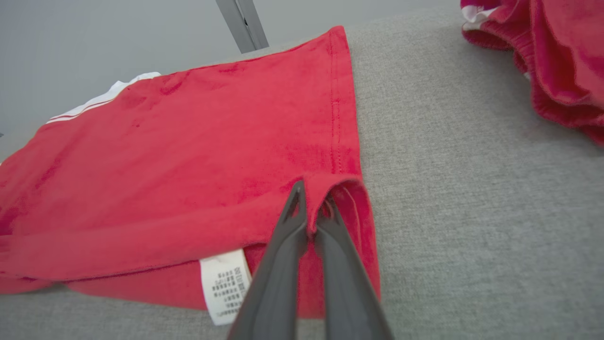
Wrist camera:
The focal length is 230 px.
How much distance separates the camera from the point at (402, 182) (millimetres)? About 130 millimetres
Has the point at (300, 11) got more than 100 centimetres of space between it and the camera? No
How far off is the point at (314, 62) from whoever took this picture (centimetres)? About 21.7 centimetres
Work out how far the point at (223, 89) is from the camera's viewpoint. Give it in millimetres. About 228 millimetres
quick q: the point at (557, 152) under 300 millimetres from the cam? Yes
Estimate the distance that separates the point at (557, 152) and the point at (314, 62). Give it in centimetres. About 18.3 centimetres
